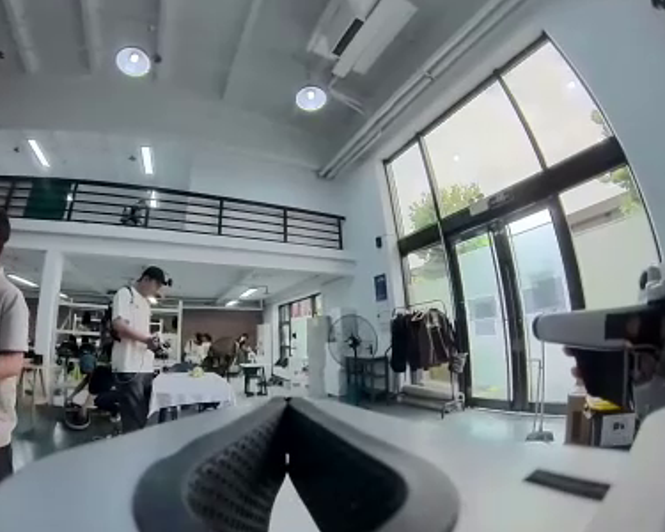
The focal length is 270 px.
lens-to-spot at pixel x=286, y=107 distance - 5.3 m.
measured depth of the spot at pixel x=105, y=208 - 3.6 m.
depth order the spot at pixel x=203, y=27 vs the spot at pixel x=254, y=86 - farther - The spot at pixel x=254, y=86.
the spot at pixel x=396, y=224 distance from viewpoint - 5.1 m.
